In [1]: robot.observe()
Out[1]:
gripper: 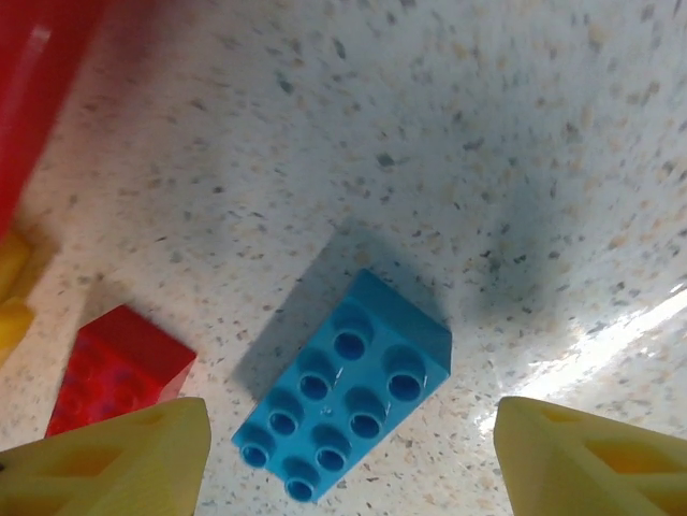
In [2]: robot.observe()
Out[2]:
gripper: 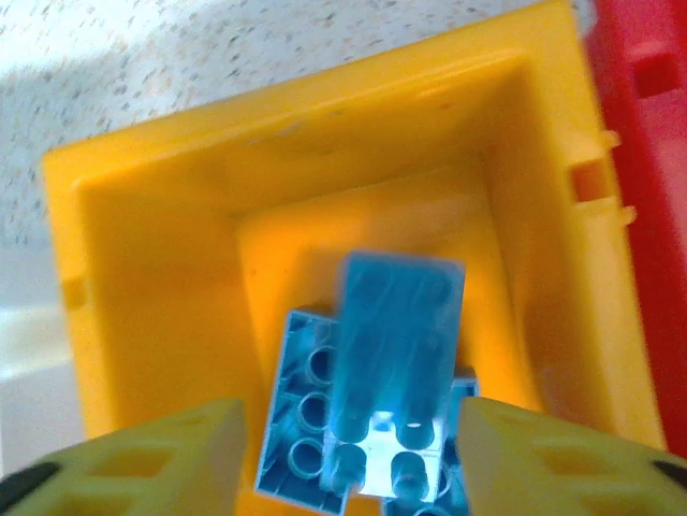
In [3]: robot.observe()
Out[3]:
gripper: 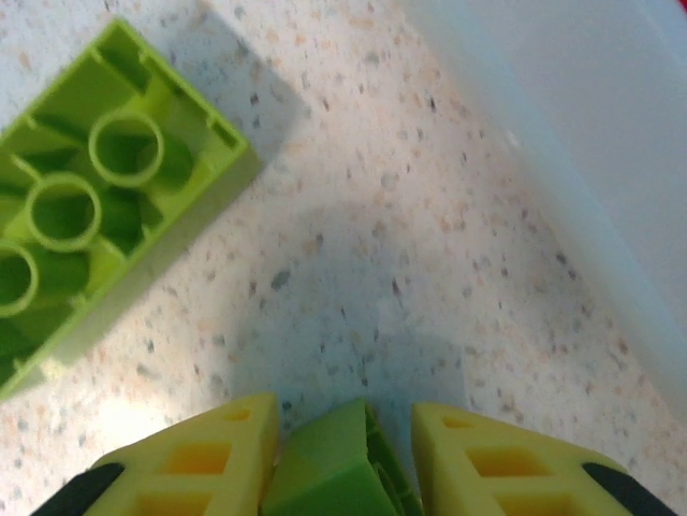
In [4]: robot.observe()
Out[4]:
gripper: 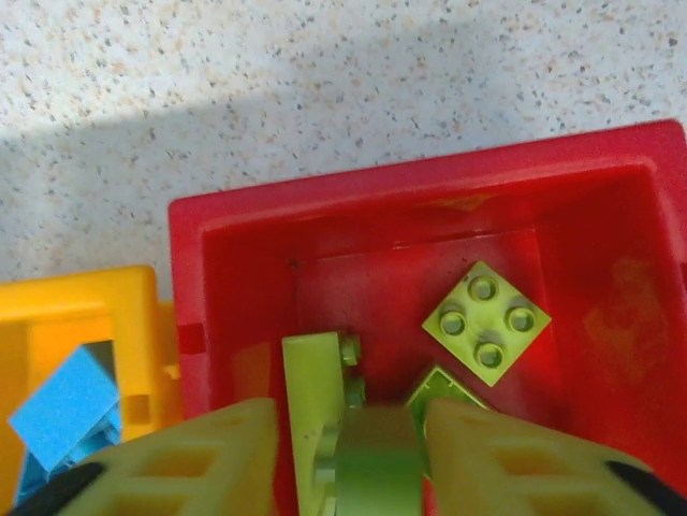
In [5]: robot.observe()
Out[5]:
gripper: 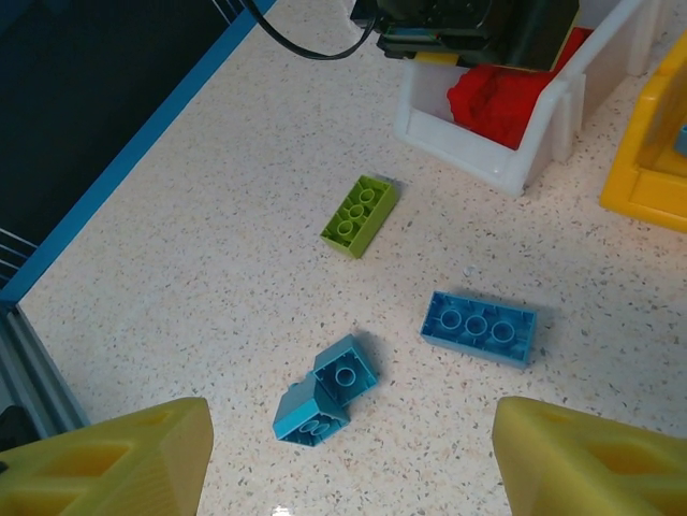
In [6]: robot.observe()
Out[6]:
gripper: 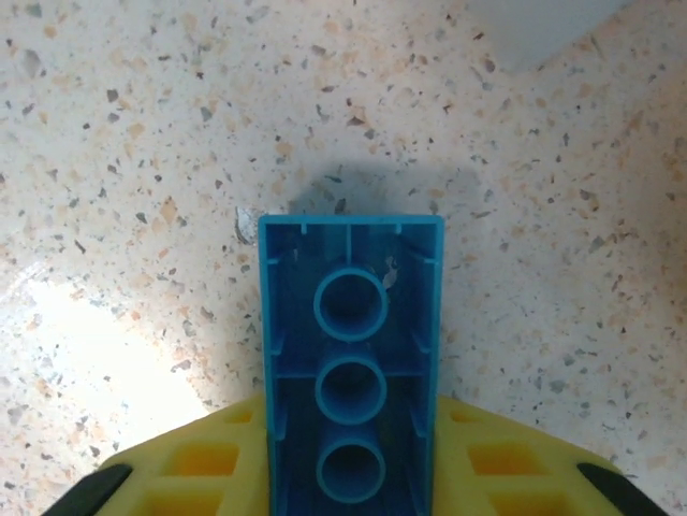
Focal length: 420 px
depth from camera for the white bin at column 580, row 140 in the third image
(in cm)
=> About 6.3 cm.
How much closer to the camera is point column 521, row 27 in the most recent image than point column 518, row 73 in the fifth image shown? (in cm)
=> 22.5 cm.
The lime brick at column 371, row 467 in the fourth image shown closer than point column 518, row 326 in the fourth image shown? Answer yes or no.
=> Yes.
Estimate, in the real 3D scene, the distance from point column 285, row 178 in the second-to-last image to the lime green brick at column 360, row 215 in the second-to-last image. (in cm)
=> About 12.0 cm.
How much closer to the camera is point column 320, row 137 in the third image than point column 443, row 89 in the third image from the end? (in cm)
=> 7.9 cm.
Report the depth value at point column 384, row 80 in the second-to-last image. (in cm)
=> About 42.5 cm.
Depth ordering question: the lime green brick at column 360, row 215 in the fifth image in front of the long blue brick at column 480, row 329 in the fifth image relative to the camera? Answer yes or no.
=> No.
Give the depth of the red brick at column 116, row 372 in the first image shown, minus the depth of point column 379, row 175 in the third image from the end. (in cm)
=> 2.9 cm.
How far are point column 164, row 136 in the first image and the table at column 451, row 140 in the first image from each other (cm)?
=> About 7.9 cm.
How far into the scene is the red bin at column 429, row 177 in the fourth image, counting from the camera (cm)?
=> About 9.6 cm.
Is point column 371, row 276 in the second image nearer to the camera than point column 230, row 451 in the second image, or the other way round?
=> Point column 230, row 451 in the second image.
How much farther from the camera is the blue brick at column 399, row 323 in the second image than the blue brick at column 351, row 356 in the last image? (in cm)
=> 3.9 cm.
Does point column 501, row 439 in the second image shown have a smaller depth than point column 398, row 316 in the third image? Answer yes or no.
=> Yes.
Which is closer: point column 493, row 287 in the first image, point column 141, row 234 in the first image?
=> Point column 493, row 287 in the first image.
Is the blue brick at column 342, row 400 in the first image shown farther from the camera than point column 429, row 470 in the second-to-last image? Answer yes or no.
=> No.
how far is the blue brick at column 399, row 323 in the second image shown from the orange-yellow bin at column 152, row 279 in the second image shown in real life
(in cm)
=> About 7.2 cm.
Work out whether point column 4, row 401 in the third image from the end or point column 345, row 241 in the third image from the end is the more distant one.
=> Point column 4, row 401 in the third image from the end.
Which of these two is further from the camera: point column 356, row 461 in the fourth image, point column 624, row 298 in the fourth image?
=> Point column 624, row 298 in the fourth image.
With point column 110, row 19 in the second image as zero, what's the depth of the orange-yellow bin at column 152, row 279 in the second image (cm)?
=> About -6.5 cm.
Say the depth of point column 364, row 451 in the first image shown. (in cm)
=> About 11.1 cm.
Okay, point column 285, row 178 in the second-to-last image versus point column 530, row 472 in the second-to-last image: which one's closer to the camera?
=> Point column 530, row 472 in the second-to-last image.
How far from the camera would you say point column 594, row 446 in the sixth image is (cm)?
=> About 10.6 cm.
